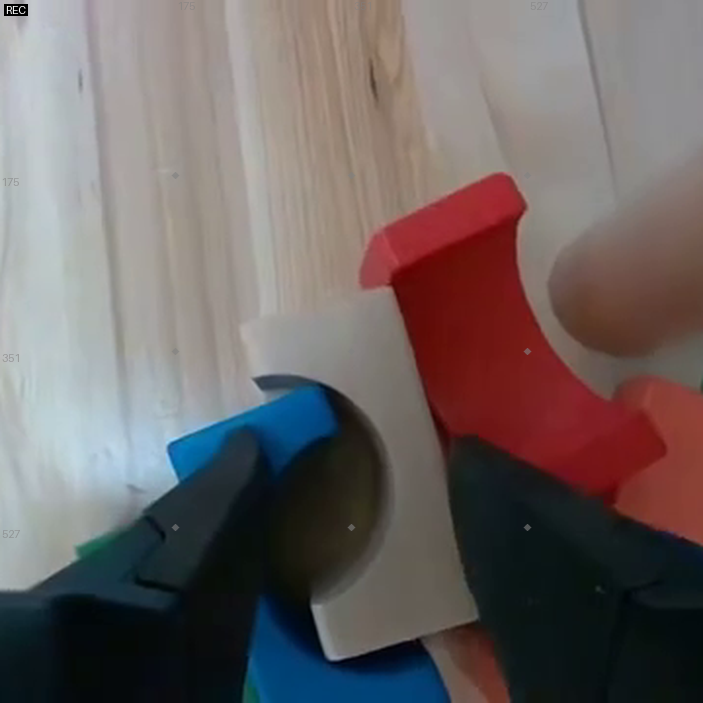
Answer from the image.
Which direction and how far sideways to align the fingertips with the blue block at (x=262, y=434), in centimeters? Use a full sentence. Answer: To be in line with the blue block at (x=262, y=434), the fingertips should slide 1.5 centimeters to the left.
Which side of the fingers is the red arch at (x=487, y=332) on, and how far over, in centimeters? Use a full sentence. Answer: Lining my fingers up with the red arch at (x=487, y=332) takes a sideways move of 2.2 centimeters to the right.
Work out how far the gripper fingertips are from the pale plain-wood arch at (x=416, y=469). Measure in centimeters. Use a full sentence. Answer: The separation between the fingertips and the pale plain-wood arch at (x=416, y=469) measures 1.6 centimeters.
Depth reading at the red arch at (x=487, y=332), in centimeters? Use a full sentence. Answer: The camera sees the red arch at (x=487, y=332) at a depth of 10.6 centimeters.
